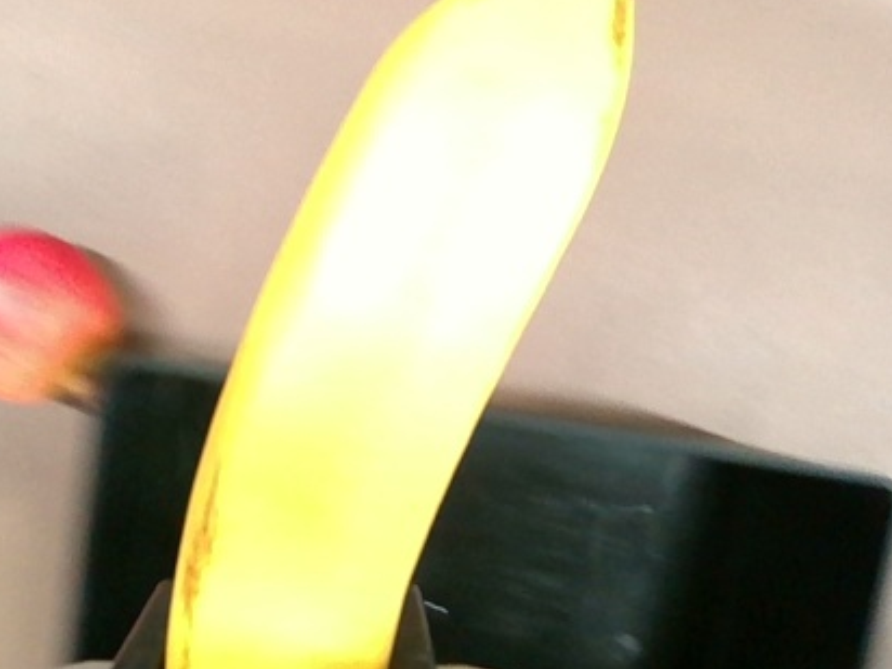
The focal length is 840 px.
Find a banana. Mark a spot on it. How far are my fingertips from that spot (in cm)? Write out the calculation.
Where the fingertips would meet: at (285, 657), depth ~ 16.4 cm
Banana: at (453, 185), depth ~ 10.8 cm
Ahead = object depth - fingertip depth = 10.8 - 16.4 = -5.6 cm
Right of the fingertips ~ 2.5 cm
Down from the fingertips ~ -8.2 cm
Total distance = sqrt(ahead**2 + right**2 + down**2) = sqrt((-5.6)**2 + 2.5**2 + (-8.2)**2) = 10.2 cm
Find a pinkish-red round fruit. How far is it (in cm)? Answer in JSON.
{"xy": [24, 319], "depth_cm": 35.7}
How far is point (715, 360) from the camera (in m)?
0.417
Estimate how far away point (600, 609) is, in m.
0.427
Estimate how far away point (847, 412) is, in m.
0.419
